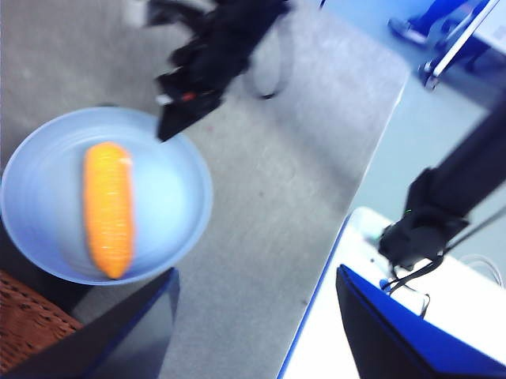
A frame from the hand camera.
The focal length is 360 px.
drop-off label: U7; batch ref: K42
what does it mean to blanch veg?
Boil briefly, then chill in ice water
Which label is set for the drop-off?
The drop-off label is U7.
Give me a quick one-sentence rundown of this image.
A wrist camera looks down at a light blue dish with a long orange item in it on a grey surface, with dark gripper fingers at the bottom edge and blurry black robot hardware nearby.
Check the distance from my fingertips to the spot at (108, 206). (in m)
0.326 m
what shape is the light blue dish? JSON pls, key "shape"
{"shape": "round"}
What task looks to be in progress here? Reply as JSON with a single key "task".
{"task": "moving an item to or from a dish with a gripper"}
